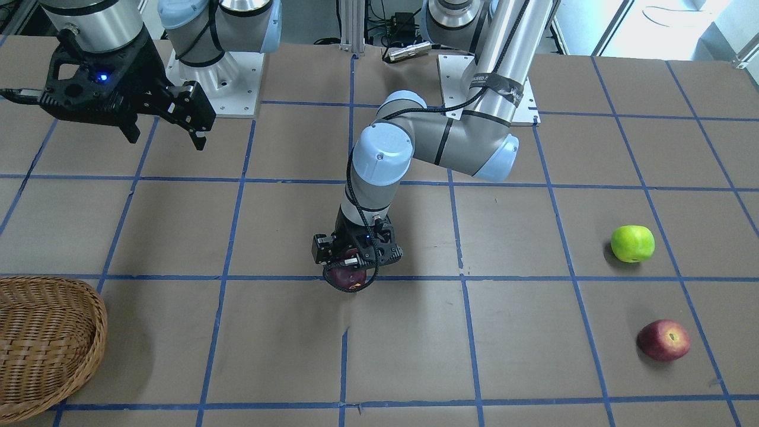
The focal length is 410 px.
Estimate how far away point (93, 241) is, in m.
0.866
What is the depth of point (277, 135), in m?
1.033
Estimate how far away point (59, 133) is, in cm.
100.0
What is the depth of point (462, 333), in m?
0.805
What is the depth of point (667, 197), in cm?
98.7
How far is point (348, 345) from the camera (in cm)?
78.3
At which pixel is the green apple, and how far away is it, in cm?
(632, 244), 84.6 cm
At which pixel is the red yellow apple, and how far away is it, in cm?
(665, 340), 75.9 cm
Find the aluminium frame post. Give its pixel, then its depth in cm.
(353, 12), 109.0 cm
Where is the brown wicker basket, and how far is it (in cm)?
(53, 329), 75.7 cm
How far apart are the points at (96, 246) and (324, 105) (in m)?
0.611
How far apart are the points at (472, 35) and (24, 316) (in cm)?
108.4
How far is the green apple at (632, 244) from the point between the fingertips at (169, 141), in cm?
86.7
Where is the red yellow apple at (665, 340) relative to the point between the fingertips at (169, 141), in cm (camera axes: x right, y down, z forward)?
81.3, 33.1, 19.1
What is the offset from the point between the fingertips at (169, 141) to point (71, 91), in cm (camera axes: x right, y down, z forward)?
-0.2, -1.6, -17.7
